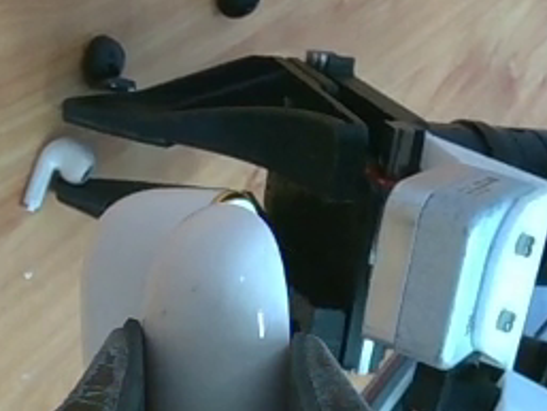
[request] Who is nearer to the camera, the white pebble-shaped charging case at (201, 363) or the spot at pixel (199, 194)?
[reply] The white pebble-shaped charging case at (201, 363)
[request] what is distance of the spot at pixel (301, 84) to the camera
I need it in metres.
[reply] About 0.314m
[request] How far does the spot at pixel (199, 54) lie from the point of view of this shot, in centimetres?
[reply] About 39.5cm
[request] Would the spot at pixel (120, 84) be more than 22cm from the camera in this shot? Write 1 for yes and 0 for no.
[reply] 1
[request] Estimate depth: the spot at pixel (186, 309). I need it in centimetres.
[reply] About 13.2cm
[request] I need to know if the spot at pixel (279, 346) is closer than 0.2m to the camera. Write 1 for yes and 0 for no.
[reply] 1
